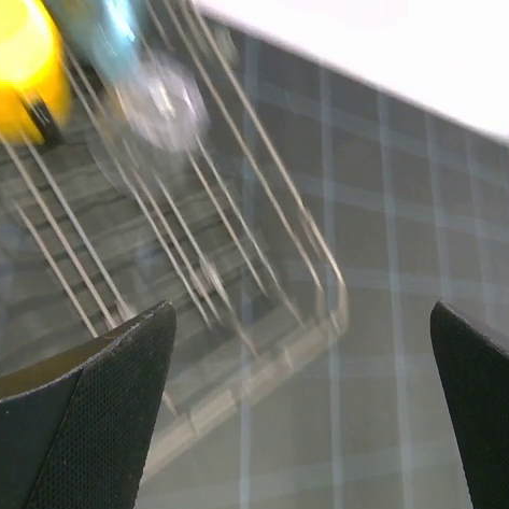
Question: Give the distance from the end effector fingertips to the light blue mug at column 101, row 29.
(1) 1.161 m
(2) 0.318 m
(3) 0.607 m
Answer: 2

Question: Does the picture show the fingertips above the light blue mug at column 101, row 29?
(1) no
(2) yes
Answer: 1

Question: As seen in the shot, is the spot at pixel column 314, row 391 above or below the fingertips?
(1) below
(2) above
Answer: 1

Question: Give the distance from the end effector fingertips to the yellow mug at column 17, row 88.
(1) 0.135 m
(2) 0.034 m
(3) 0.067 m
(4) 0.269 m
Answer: 4

